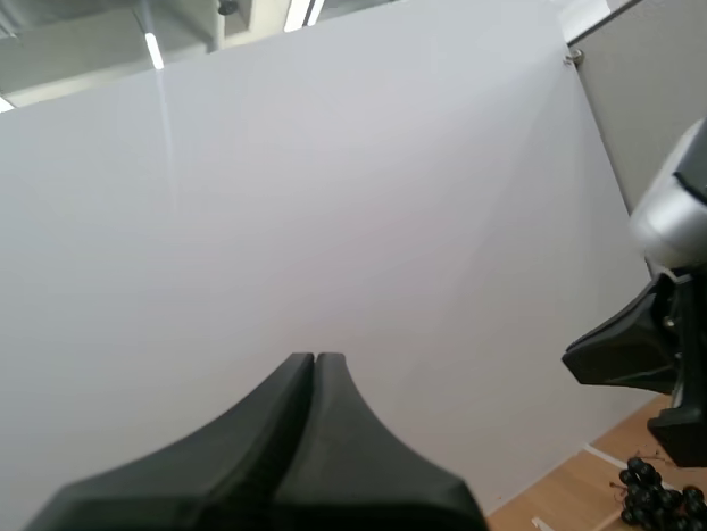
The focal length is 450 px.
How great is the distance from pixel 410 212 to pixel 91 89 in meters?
0.45

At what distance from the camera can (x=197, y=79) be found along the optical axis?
1.894 feet

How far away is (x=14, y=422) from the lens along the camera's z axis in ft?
1.72

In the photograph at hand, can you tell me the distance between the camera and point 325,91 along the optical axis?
2.055 feet

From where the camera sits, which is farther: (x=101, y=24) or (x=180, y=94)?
(x=101, y=24)

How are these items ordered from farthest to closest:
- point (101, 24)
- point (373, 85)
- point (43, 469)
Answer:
point (101, 24)
point (373, 85)
point (43, 469)

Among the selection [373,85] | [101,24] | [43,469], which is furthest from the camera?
[101,24]

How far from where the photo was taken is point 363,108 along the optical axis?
2.107 ft

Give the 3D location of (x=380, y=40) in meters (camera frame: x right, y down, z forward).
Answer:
(0.040, -0.335, 0.650)

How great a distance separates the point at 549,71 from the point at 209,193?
0.59m

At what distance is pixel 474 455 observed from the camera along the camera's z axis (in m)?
0.71

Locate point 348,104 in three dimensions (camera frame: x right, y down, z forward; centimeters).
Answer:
(-0.7, -23.4, 63.6)

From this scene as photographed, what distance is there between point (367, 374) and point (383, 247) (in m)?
0.19

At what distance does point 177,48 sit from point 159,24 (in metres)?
0.14

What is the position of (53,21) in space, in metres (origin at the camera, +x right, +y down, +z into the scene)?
(-1.405, -1.148, 2.066)

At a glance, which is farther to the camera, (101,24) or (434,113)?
(101,24)

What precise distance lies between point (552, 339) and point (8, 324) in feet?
2.55

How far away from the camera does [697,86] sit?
0.61 meters

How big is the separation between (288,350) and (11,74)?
2.28m

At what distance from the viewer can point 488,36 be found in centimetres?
70.2

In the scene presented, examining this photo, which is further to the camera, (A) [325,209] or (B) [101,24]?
(B) [101,24]

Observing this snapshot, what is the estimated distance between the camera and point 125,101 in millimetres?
553

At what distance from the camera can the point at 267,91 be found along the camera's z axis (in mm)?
603
